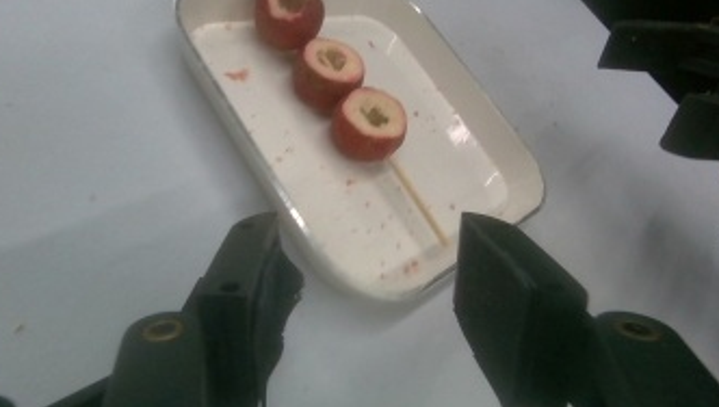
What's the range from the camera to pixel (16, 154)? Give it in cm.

Looks like 13.2 centimetres.

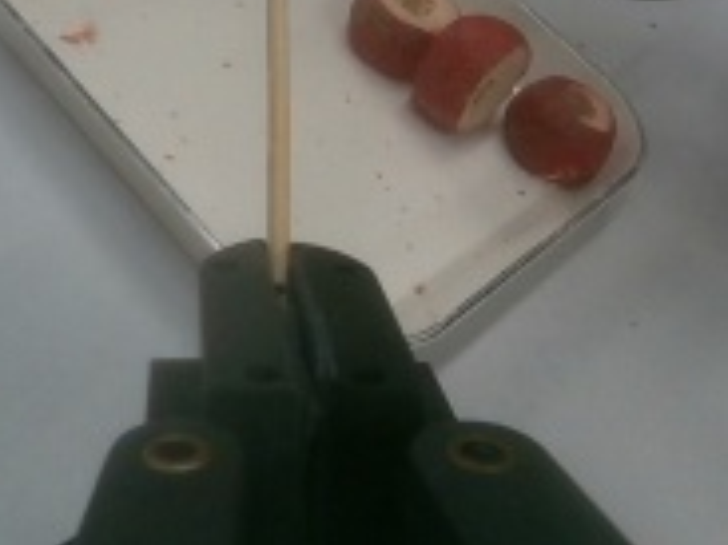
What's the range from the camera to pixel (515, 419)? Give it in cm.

Looks like 20.3 centimetres.

